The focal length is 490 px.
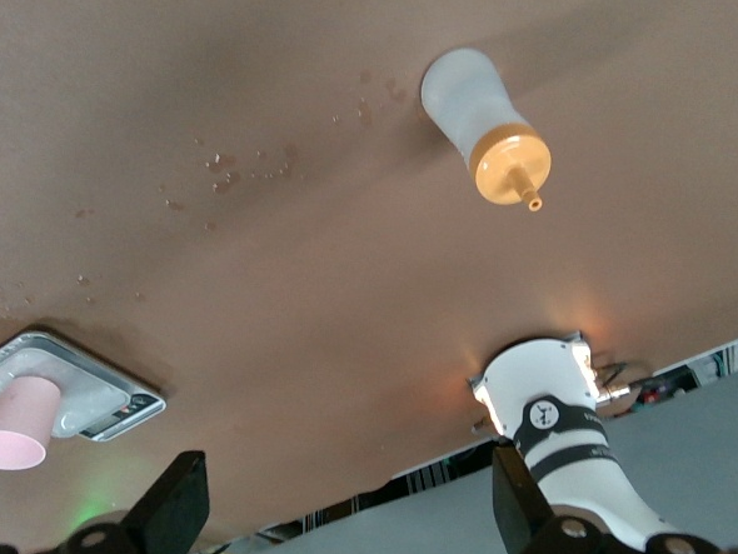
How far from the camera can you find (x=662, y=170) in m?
0.53

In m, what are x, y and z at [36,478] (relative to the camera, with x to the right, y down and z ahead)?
(-0.548, 0.333, 0.807)

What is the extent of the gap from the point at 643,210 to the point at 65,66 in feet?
1.99

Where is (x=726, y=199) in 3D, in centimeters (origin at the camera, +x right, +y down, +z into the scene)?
(43.3, -9.4, 56.8)

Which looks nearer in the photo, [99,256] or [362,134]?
[362,134]

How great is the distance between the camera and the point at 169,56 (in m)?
0.40

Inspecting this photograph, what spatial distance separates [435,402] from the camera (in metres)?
0.79

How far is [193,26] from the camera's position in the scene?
390 mm

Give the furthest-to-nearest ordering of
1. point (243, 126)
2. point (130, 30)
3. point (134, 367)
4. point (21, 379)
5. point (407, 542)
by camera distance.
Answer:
point (407, 542), point (134, 367), point (21, 379), point (243, 126), point (130, 30)

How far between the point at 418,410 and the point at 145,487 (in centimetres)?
50.9

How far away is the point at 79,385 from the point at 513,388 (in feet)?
1.86

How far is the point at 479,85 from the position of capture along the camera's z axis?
0.38m

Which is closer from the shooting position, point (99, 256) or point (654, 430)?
point (99, 256)

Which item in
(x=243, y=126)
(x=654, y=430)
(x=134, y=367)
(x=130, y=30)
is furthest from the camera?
(x=654, y=430)

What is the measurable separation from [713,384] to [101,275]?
145.8cm

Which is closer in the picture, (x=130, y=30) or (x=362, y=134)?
(x=130, y=30)

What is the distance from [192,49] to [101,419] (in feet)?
1.72

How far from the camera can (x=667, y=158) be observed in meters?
0.52

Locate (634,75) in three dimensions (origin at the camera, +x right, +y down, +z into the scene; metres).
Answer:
(0.255, -0.193, 0.454)

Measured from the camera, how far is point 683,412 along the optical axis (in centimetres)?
126.8

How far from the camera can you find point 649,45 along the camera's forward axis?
43.6 cm

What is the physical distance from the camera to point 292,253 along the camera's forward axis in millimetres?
552

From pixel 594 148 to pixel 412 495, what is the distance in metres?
1.34
